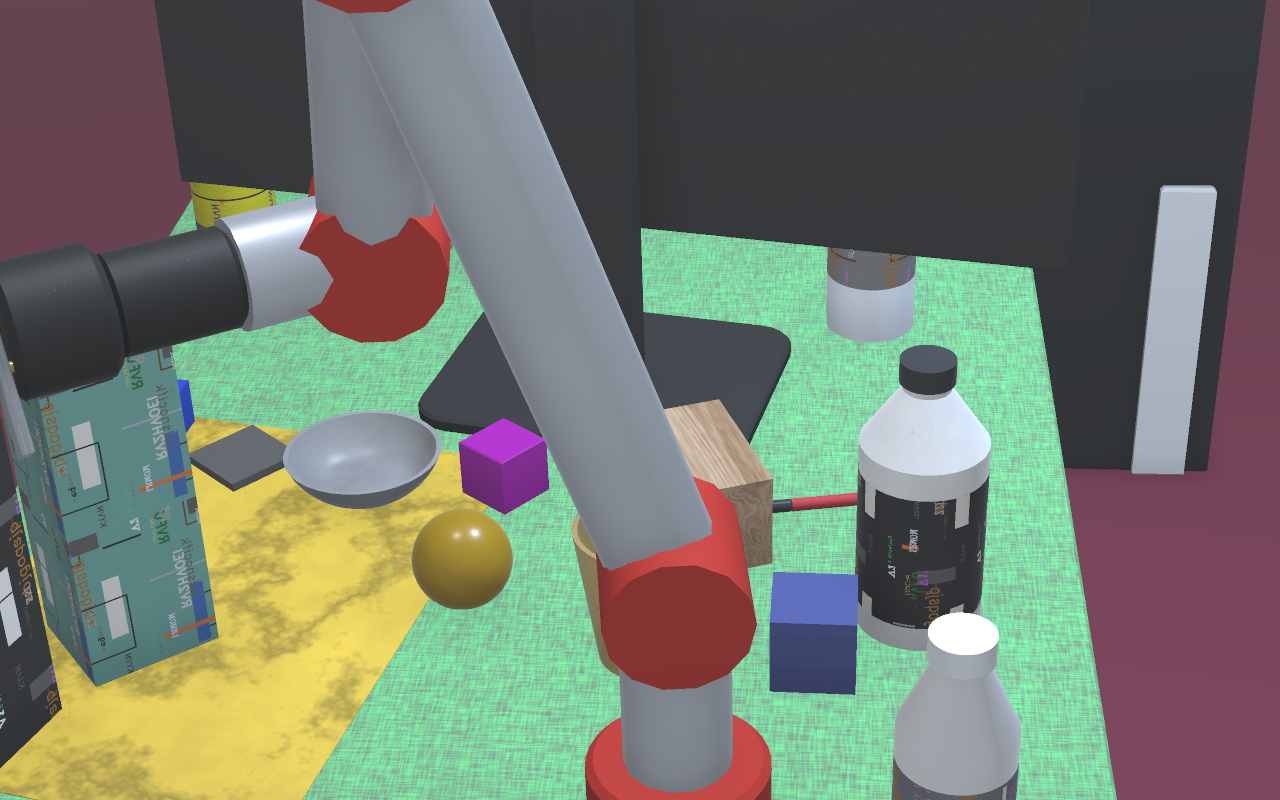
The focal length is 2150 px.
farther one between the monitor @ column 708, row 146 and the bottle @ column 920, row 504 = The monitor.
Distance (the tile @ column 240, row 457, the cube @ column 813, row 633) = 0.4 m.
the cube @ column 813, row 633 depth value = 1.1 m.
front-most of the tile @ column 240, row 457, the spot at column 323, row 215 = The spot at column 323, row 215.
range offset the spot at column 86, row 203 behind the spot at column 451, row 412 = 2.1 m.
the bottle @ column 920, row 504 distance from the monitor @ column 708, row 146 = 0.3 m.
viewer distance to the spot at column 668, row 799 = 1.0 m.
